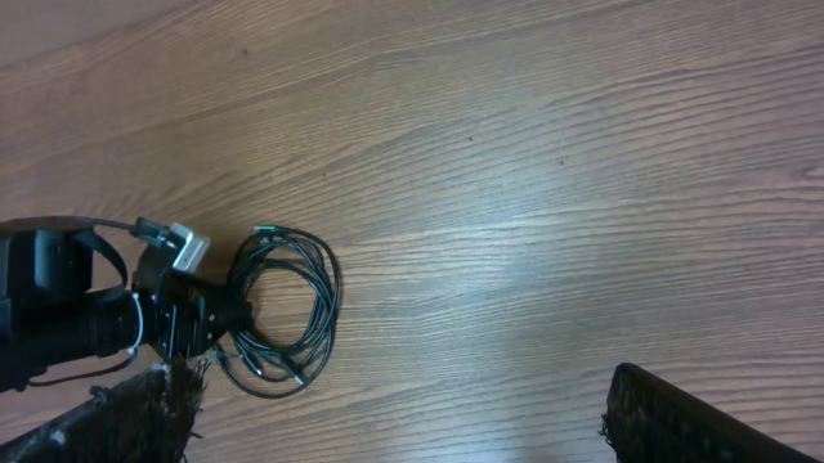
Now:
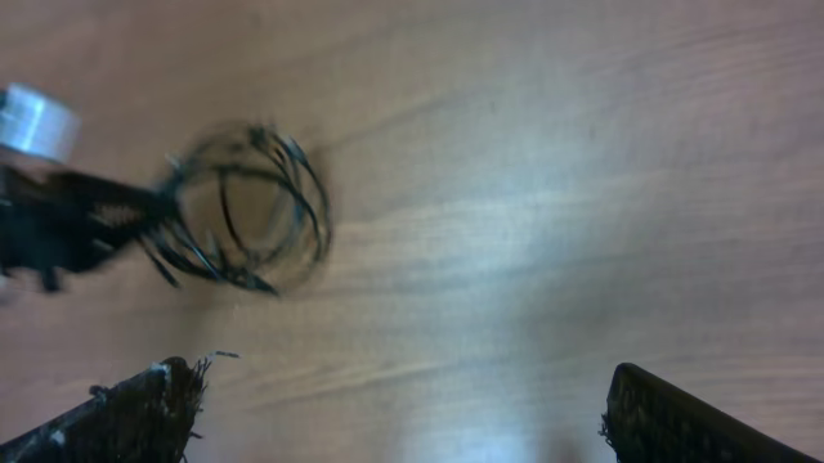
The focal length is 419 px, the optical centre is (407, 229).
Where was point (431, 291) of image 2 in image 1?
[412, 312]
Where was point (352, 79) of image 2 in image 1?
[335, 109]
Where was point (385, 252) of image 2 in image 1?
[367, 275]
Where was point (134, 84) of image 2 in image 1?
[120, 112]
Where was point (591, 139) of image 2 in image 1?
[560, 166]
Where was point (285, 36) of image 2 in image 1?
[271, 68]
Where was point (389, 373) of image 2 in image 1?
[371, 395]
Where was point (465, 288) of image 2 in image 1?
[445, 309]
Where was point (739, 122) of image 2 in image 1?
[693, 151]
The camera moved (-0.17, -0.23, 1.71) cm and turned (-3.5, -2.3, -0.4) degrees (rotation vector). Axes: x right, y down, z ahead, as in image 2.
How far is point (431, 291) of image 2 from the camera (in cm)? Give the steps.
In image 1: (412, 312)
Lens distortion: small
Without the rotation = (412, 312) rotated by (3.5, 2.3, 0.4) degrees = (428, 286)
Parallax in y = 286 - 291 = -5 px, too small to triangulate
Depth by eye ~ 45.1 cm
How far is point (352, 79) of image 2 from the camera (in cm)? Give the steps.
In image 1: (335, 109)
Lens distortion: small
Without the rotation = (335, 109) rotated by (3.5, 2.3, 0.4) degrees = (352, 81)
Parallax in y = 81 - 79 = 2 px, too small to triangulate
Depth by eye ~ 48.9 cm
